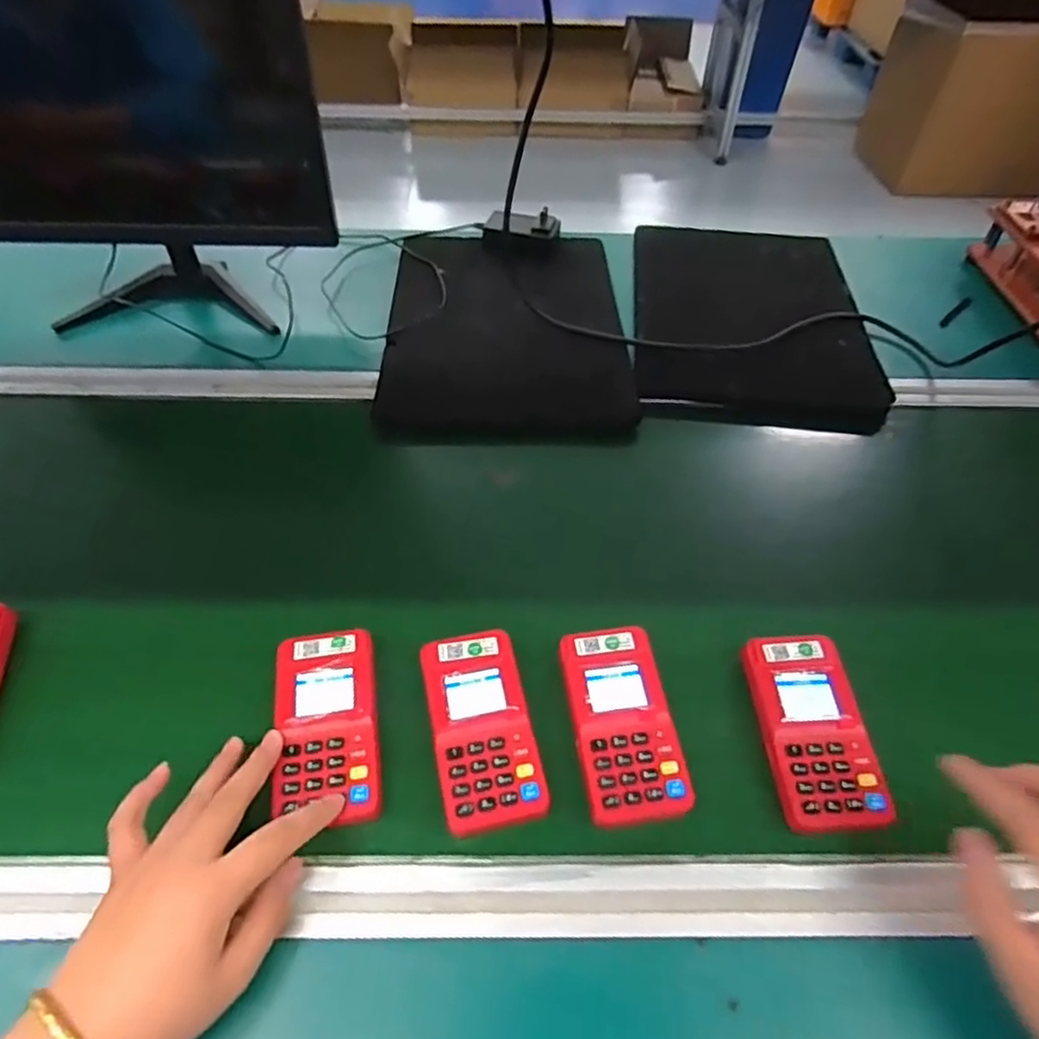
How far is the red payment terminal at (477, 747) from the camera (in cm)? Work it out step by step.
Endpoints: (459, 637), (501, 828)
Actual size ≈ 12.5 cm
Size in the image = sqrt((501 - 459)^2 + (828 - 637)^2) = 196 px
Focal length ≈ 670 px
Distance = focal length * actual size / size in the image = 670 * 12.5 / 196 = 42.7 cm
